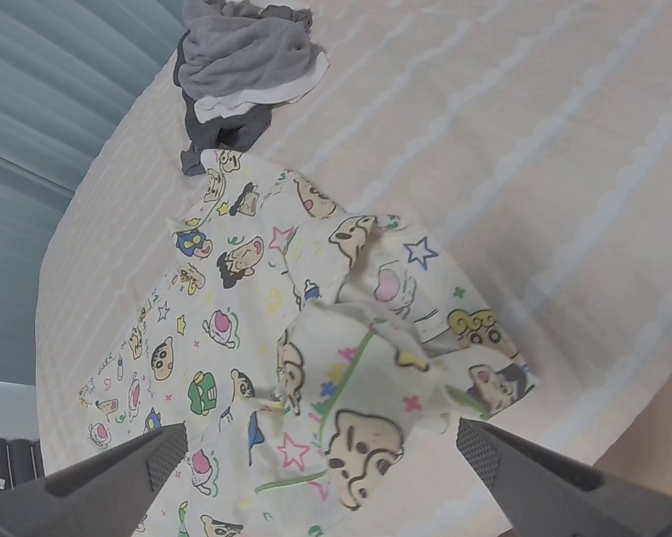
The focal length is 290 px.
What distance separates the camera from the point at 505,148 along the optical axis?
210 millimetres

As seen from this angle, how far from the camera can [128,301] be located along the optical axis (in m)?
0.399

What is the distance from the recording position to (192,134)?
43.1 centimetres

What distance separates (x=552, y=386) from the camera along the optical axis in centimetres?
15.1

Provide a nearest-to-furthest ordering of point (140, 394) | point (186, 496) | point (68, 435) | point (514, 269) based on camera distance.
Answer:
point (514, 269)
point (186, 496)
point (140, 394)
point (68, 435)

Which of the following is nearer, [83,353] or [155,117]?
[83,353]

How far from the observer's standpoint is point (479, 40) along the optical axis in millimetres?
251

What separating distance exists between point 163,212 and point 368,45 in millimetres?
398

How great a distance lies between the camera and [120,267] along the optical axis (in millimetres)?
453

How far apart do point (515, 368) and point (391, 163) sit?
0.194 m

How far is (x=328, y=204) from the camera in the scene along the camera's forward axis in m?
0.255

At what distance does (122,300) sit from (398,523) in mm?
497

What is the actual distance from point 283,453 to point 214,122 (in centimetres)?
43.8

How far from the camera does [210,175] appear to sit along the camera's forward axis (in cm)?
35.9

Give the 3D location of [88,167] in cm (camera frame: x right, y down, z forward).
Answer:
(-120.2, -52.0, 108.5)

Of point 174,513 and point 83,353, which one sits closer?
point 174,513

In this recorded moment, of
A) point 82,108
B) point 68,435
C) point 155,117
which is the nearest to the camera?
point 68,435

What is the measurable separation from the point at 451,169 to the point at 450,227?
2.10 inches

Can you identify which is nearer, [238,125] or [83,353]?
[238,125]

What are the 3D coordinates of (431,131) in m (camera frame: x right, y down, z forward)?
(0.088, -0.126, 0.247)

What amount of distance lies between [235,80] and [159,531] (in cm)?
58.7

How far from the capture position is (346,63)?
33.3cm

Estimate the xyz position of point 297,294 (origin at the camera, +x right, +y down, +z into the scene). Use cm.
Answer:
(-3.5, 2.3, 25.7)
